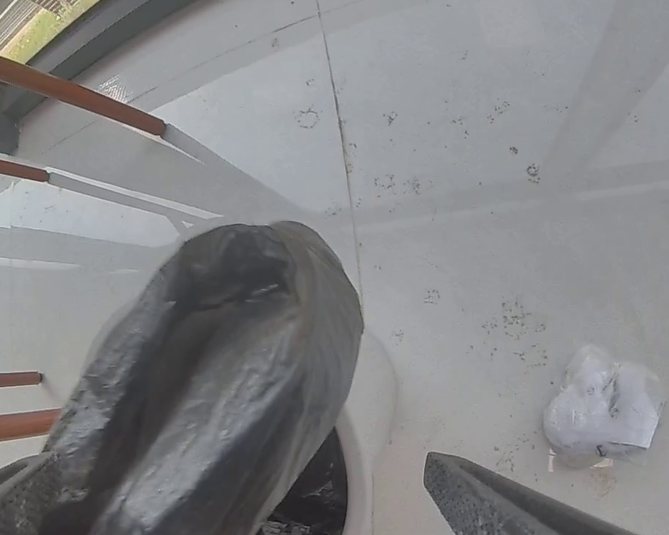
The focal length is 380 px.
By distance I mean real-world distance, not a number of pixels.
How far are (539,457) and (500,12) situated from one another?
484 millimetres

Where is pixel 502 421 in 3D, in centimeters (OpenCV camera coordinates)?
(17.7, 15.4, 37.6)

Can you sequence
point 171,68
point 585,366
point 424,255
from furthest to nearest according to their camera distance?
point 171,68 > point 424,255 > point 585,366

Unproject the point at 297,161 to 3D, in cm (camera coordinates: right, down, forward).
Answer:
(-4.3, -13.2, 47.0)

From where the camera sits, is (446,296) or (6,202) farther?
(6,202)

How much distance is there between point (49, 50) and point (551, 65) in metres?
0.93

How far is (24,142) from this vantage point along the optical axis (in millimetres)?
708

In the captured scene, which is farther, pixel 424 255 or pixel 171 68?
pixel 171 68

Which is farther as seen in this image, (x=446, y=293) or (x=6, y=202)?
(x=6, y=202)

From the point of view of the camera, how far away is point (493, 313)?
1.276 ft

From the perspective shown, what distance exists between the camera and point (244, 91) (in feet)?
1.65

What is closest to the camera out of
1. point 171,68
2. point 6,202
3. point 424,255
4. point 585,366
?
point 585,366

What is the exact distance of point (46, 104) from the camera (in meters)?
0.69

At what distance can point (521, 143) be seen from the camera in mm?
390

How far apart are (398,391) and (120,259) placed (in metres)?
0.46

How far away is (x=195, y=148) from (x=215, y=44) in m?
0.18

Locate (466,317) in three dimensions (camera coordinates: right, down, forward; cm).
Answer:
(13.7, 5.0, 39.7)

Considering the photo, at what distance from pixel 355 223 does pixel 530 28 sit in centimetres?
30.8

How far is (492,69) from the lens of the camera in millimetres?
403

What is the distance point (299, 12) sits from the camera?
0.49 metres

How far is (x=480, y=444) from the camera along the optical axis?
380mm

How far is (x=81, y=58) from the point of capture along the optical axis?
608 millimetres

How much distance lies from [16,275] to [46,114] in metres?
0.38
